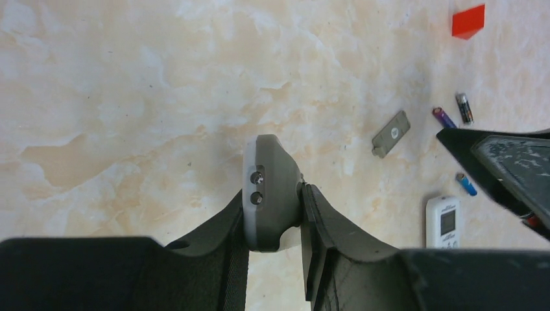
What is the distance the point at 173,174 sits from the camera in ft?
0.63

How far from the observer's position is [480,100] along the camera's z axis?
0.38m

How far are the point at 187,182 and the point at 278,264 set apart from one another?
0.11 meters

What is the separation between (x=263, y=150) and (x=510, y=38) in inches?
19.03

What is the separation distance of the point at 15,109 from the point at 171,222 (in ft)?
0.35

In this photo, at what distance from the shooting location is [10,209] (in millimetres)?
151

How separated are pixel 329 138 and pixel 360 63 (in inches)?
3.15

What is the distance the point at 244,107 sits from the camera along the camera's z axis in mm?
213

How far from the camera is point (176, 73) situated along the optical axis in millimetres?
188

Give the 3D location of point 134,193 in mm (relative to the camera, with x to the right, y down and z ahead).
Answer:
(-94, 25, 180)

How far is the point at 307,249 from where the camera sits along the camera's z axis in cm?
11.0

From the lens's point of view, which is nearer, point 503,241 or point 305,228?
point 305,228

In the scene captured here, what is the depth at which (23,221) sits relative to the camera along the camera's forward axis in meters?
0.15

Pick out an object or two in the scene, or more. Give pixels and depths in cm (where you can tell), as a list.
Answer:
- black battery (464, 107): 34.8 cm
- purple battery (444, 117): 32.4 cm
- blue battery (466, 184)
- red block (469, 21): 31.8 cm
- white remote (443, 223): 31.8 cm
- battery cover (390, 133): 29.3 cm

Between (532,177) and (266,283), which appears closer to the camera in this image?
(532,177)

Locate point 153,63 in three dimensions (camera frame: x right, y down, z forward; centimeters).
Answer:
(-8.2, -6.0, 18.0)

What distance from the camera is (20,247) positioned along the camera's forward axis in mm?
33

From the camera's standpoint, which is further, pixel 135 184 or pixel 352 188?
pixel 352 188
